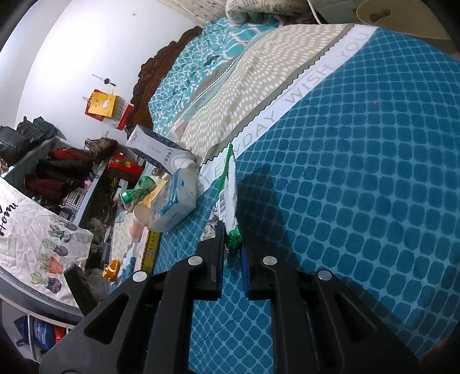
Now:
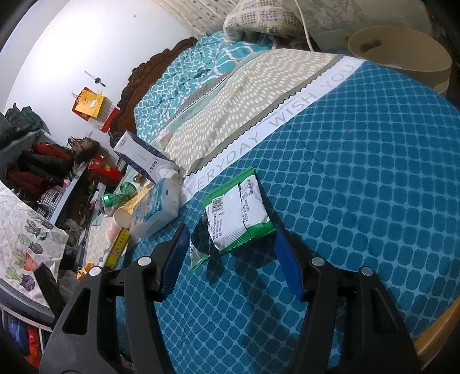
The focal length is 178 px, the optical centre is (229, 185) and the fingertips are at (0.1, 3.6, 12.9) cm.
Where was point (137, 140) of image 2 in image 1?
[149, 133]
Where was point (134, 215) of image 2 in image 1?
[152, 209]
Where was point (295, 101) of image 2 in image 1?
[311, 75]
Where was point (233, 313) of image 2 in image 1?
[254, 312]
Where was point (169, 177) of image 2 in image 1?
[185, 167]
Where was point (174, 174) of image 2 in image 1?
[190, 163]
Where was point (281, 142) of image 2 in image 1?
[299, 119]
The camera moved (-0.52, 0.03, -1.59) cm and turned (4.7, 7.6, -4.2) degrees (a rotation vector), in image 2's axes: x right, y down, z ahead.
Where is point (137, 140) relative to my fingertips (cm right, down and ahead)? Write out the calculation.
Match in image 1: (149, 133)
Lens distortion: too large to triangulate
Depth ≈ 27.4 cm
Right of the camera ≈ -16.1 cm
Down from the camera ≈ -7.8 cm
Offset = (right, down, depth) − fingertips = (-16.1, -7.8, 27.4) − (0.1, 3.6, 12.9) = (-16.2, -11.4, 14.5) cm
If I closed now, would that point be between the fingertips? no
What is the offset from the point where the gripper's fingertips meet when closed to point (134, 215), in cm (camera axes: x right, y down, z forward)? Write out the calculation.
Match in image 1: (152, 209)
Lens distortion: too large to triangulate
Depth ≈ 25.3 cm
Right of the camera ≈ -15.4 cm
Down from the camera ≈ 4.8 cm
Offset = (right, down, depth) − fingertips = (-15.4, 4.8, 25.3) − (0.1, 3.6, 12.9) = (-15.5, 1.2, 12.4) cm
If I closed now, would that point be between the fingertips? no
